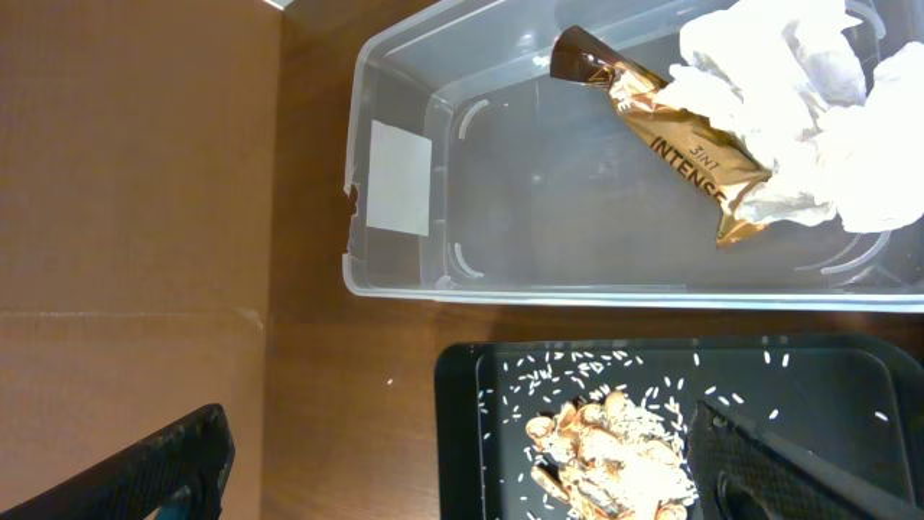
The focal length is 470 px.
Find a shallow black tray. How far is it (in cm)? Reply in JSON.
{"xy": [477, 390], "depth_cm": 37.0}
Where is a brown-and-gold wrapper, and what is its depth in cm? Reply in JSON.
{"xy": [679, 137], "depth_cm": 26.4}
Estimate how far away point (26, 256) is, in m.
0.420
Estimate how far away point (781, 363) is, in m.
0.250
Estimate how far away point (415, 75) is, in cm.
37.2
